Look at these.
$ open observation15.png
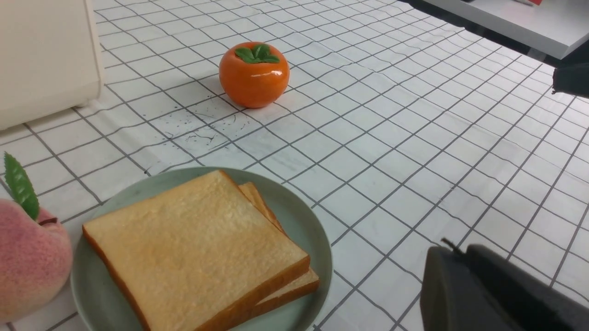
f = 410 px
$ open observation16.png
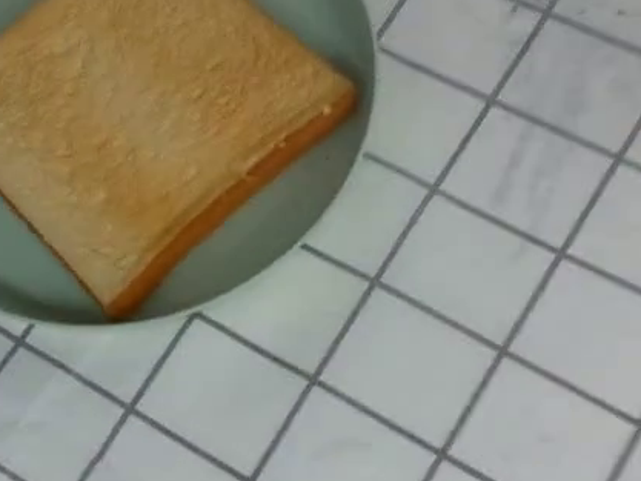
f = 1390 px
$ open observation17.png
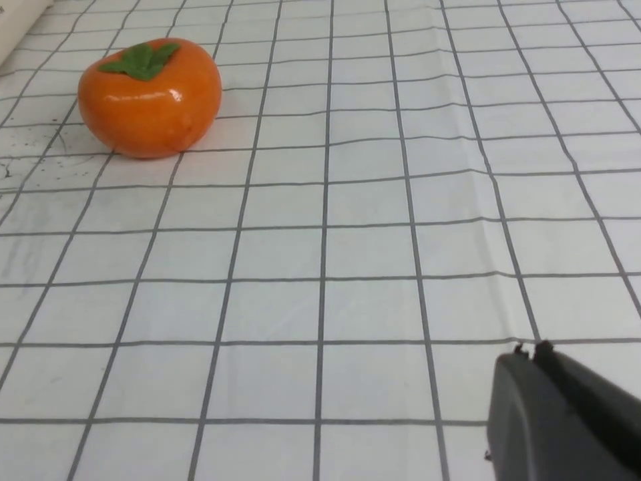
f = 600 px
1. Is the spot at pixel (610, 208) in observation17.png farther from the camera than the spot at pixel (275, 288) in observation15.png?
Yes.
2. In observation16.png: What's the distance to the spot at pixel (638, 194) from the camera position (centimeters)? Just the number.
48.3
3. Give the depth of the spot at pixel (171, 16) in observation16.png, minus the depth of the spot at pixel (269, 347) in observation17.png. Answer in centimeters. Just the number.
20.0
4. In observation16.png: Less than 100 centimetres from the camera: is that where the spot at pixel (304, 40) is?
Yes.
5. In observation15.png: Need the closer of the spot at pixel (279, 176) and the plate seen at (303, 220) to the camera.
plate seen at (303, 220)
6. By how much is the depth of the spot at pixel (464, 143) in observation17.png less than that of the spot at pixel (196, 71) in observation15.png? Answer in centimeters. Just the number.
20.1
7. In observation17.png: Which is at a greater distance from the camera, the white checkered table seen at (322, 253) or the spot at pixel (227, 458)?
white checkered table seen at (322, 253)
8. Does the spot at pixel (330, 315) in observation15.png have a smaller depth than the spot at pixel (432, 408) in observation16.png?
Yes.
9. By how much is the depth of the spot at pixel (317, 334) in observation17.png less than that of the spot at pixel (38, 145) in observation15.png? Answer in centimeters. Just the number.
12.8
